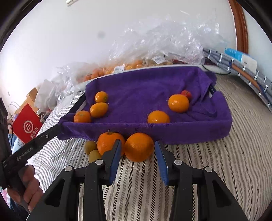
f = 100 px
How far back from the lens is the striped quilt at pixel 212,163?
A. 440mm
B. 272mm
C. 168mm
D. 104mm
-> D.
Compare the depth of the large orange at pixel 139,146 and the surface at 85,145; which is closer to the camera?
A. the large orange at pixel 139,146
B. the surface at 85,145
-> A.
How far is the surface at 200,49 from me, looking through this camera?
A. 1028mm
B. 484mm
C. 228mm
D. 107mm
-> C.
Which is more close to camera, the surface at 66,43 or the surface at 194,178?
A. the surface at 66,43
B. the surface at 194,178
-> B.
